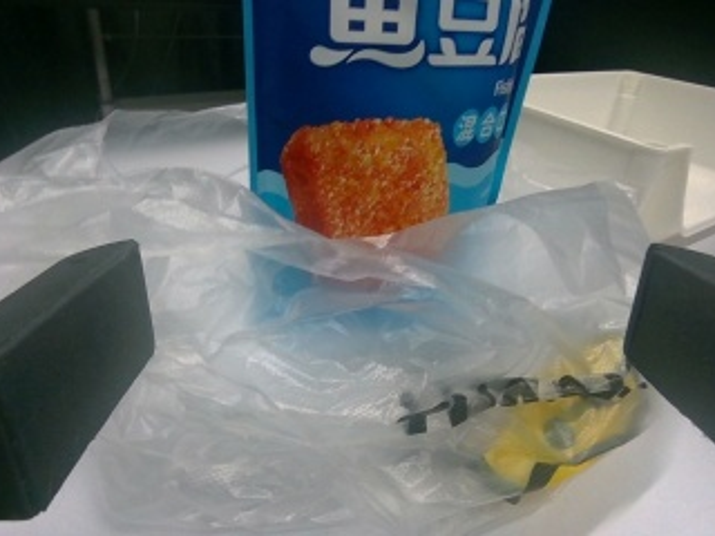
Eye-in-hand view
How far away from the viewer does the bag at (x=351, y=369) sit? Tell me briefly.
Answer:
Estimated at 14.5cm.
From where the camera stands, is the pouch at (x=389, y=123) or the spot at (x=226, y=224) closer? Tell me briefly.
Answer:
Should be the spot at (x=226, y=224).
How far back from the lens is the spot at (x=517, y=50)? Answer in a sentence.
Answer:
The depth is 21.9cm.
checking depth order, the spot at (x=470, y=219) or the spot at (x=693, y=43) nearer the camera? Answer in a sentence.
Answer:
That's the spot at (x=470, y=219).
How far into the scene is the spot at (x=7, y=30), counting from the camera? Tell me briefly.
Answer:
127.2cm, roughly.
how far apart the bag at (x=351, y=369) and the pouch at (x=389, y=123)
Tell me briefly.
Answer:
~10.7cm
